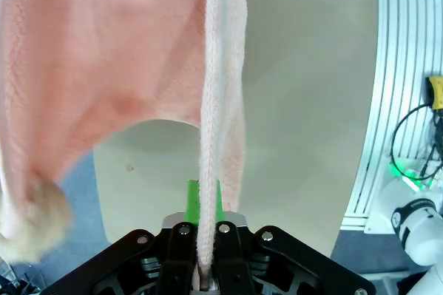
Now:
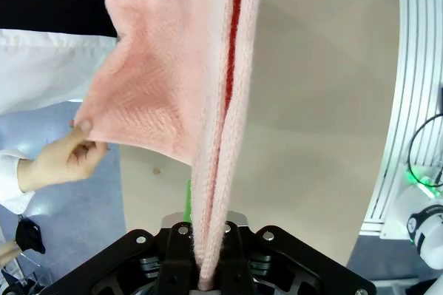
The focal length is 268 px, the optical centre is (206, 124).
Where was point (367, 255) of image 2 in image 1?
[356, 248]
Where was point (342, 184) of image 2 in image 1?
[319, 178]
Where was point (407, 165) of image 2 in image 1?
[391, 157]
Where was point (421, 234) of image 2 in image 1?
[406, 229]
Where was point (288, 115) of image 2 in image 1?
[259, 108]
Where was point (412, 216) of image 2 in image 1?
[396, 211]
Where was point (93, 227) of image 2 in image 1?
[81, 226]
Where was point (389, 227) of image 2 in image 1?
[374, 221]
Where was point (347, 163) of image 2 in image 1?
[323, 156]
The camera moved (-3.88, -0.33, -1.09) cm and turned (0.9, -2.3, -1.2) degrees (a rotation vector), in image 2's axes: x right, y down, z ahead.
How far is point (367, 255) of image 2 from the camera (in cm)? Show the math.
In image 1: (356, 248)
Lens distortion: too large to triangulate
Estimated depth ≈ 150.0 cm
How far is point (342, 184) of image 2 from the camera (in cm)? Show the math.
In image 1: (319, 178)
Lens distortion: too large to triangulate
Estimated depth ≈ 50.9 cm
